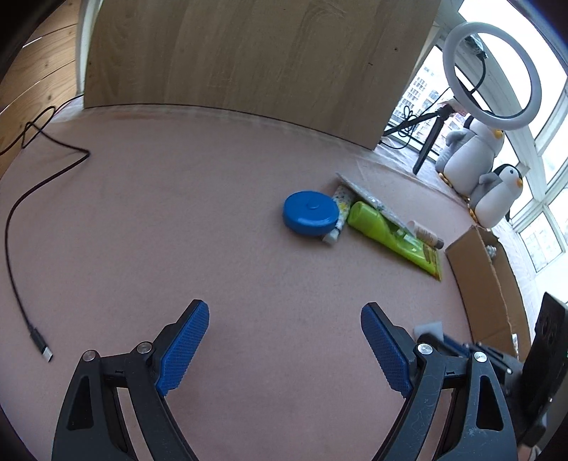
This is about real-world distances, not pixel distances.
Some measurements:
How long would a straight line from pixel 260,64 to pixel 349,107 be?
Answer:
16.2 cm
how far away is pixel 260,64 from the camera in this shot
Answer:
23.8 cm
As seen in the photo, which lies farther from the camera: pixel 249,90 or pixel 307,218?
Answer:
pixel 249,90
